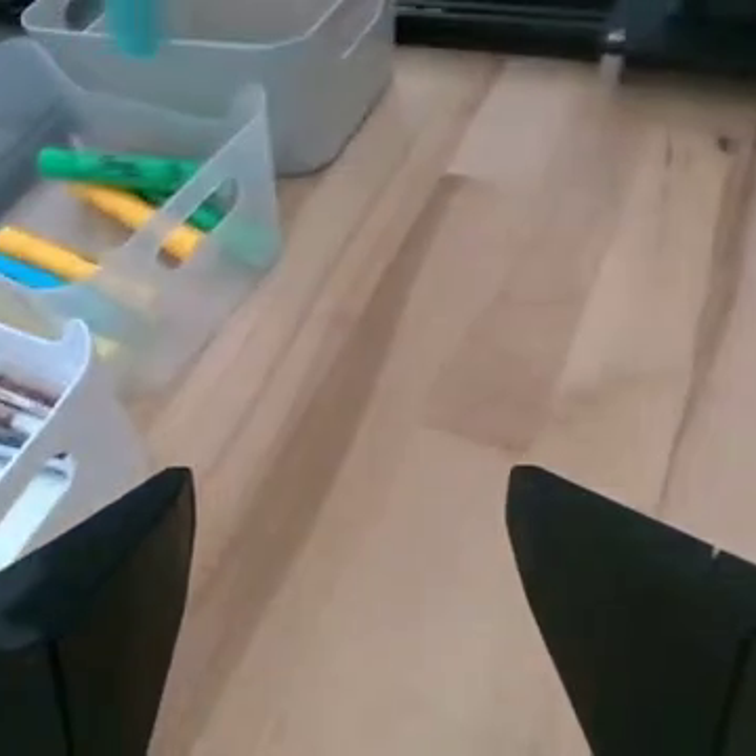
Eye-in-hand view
Does moving the gripper forward 50 centimeters result in the fingertips passing the yellow marker located at (124,206)? Yep.
Tell me: left or right, which way does the yellow marker located at (124,206) have to move in this photo to be in line with the gripper? right
